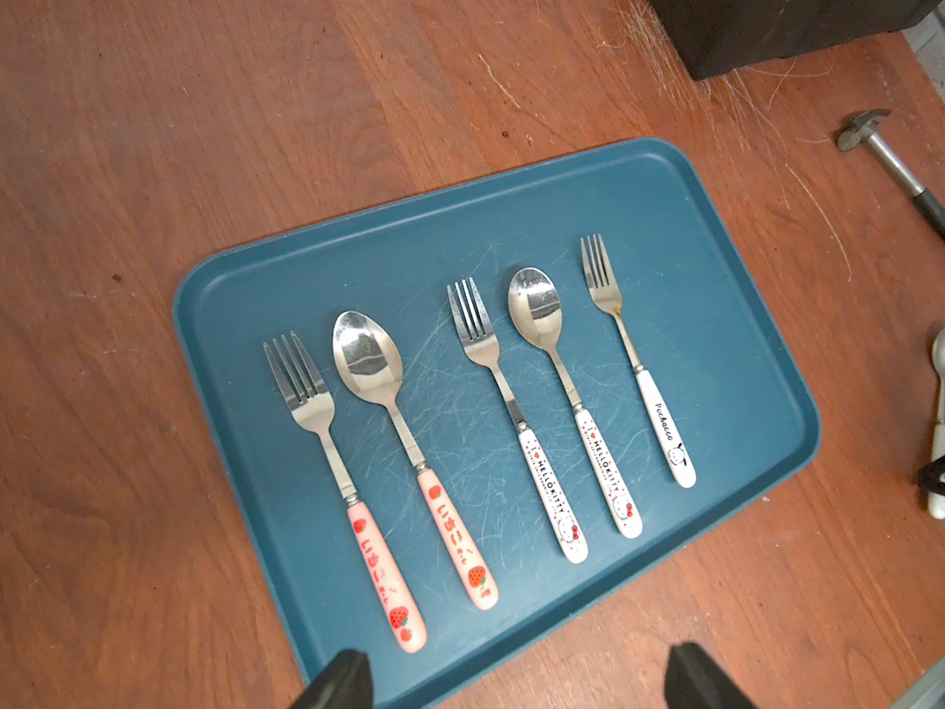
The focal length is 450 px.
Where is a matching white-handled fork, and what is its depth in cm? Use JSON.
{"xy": [635, 362], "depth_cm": 31.8}
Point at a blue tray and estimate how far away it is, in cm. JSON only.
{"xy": [723, 343], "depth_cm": 34.7}
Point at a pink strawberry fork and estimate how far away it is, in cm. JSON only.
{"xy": [382, 571], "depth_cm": 24.5}
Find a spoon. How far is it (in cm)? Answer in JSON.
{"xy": [944, 411], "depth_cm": 39.0}
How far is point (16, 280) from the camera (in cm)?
24.5
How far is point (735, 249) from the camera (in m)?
0.36
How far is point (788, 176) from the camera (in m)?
0.41
